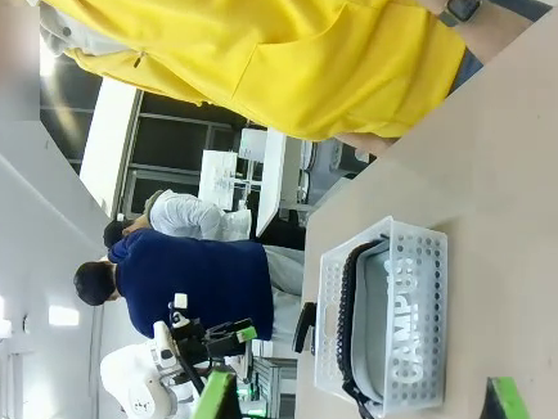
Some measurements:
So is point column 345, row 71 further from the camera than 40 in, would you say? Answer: nope
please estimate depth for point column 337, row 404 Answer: Looks like 79.5 cm.
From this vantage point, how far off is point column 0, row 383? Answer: Around 275.2 cm.
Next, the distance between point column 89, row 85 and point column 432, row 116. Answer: 585.3 cm or so.
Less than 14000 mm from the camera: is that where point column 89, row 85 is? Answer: yep
